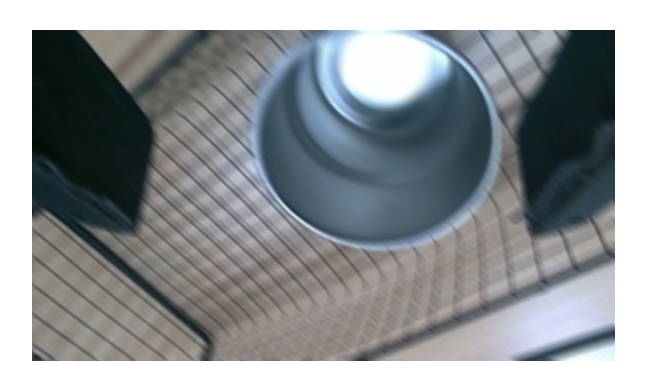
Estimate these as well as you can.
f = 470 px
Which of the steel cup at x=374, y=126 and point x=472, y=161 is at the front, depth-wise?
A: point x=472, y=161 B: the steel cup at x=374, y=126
A
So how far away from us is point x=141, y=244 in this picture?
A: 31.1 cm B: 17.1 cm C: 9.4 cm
A
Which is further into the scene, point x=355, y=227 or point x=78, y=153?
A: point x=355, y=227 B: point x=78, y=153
A
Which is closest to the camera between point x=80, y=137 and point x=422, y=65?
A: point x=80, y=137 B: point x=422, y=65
A
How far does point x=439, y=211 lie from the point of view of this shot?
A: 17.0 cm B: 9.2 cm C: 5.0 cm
A
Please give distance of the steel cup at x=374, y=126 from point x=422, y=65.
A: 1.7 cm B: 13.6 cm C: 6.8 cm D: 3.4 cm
D
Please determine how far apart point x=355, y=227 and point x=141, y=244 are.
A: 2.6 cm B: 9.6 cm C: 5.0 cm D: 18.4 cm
D
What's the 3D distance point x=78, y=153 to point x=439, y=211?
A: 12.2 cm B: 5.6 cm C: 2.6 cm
A
